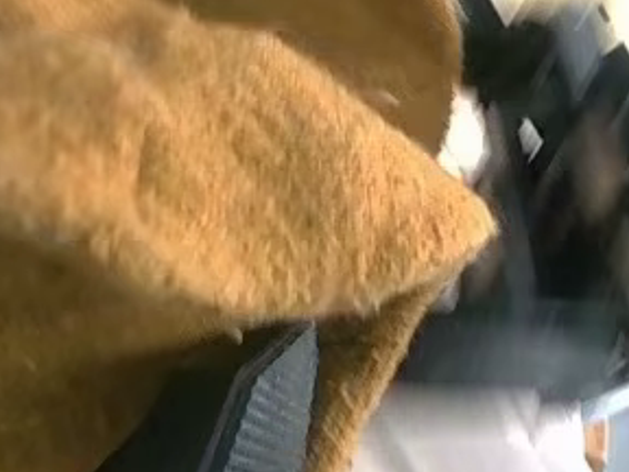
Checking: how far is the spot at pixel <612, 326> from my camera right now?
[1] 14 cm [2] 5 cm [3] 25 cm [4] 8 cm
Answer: 1
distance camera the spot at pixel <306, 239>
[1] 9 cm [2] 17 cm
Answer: 1
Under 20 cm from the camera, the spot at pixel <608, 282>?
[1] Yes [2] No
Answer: 1
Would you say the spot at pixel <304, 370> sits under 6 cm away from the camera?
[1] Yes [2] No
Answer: 2
